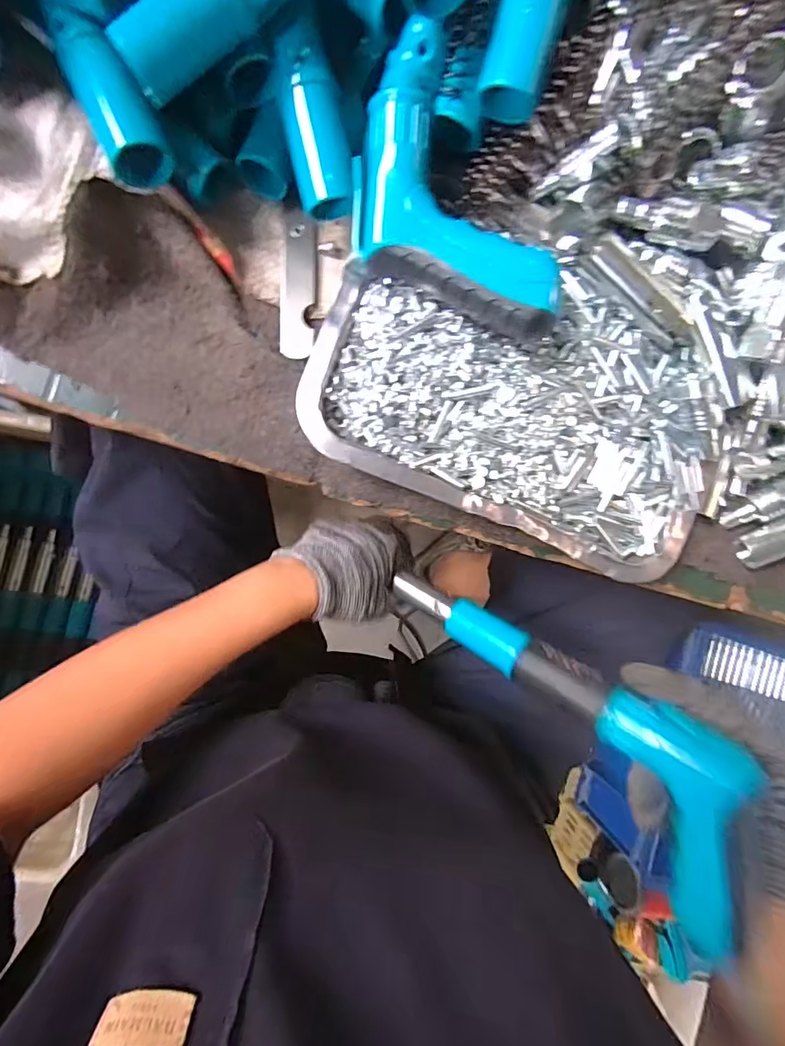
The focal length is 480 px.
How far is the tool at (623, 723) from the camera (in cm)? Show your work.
Edges: (400, 573), (728, 961)
True size across the line of sight ~ 33.6 cm
Size in pixels = sqrt((728 - 400)**2 + (961 - 573)**2) = 508 px
Depth = focal length * true size / size in pixels = 480 * 33.6 / 508 = 31.7 cm
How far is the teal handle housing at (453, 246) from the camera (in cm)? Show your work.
Edges: (401, 32), (544, 331)
True size across the line of sight ~ 17.5 cm
Size in pixels = sqrt((544 - 401)**2 + (331 - 32)**2) = 331 px
Depth = focal length * true size / size in pixels = 480 * 17.5 / 331 = 25.4 cm
